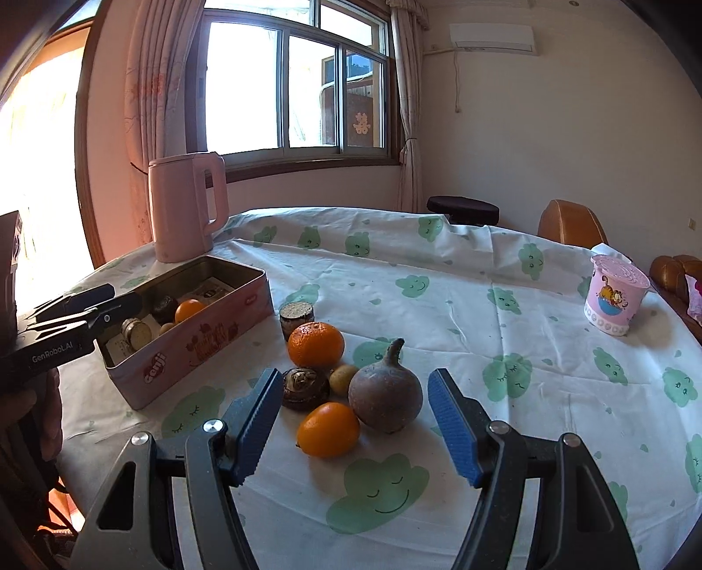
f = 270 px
Not the pixel distance, the real one: how far is the dark wrinkled fruit at (304, 387) from the tangerine at (316, 344)? I need it in centimetres.
3.8cm
How much distance separates the camera from the pink rectangular tin at (210, 350)? I need it in centimetres.
23.2cm
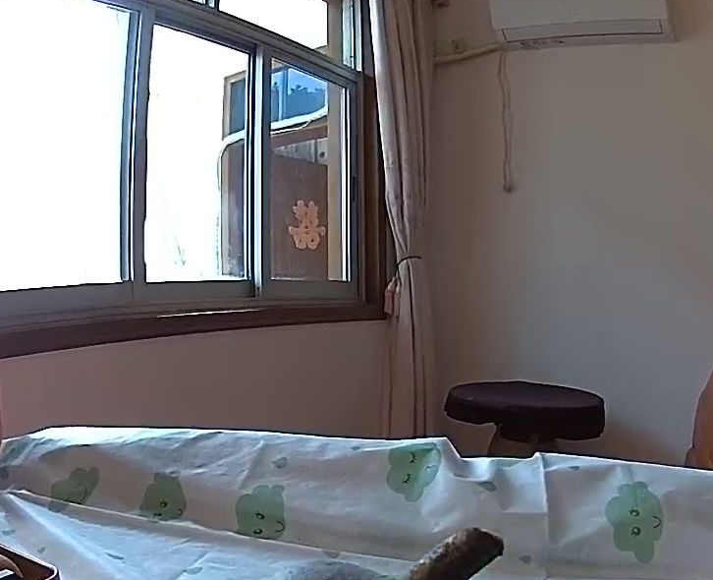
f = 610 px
Not the pixel distance, the real one: how far is the point at (543, 281) from the point at (338, 157)? I need it in centimetres.
100.4cm
How much distance separates the camera from the point at (543, 281)? I need it in centimetres.
252.1cm
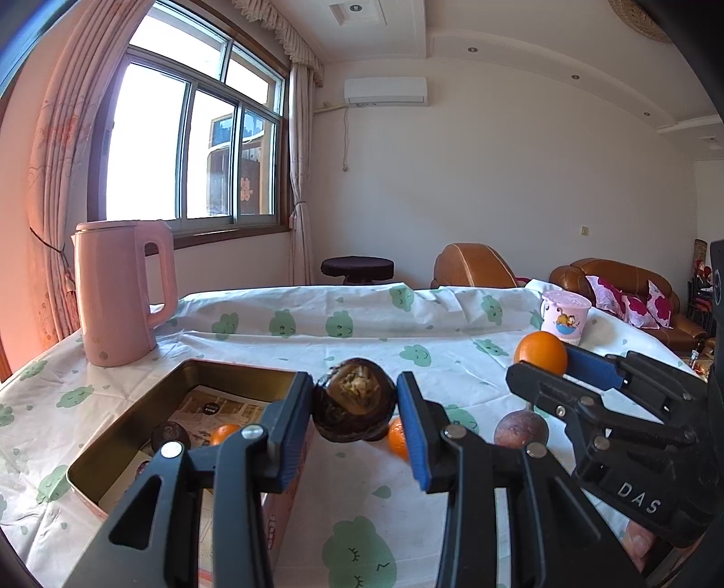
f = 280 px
Not the pixel distance, the real one: how far is the point at (422, 206) from the open metal tin at (135, 417)? I need it in centimetres.
256.8cm
How much distance separates the camera from the pink kettle at (120, 292)? I need it in centimetres.
29.7cm
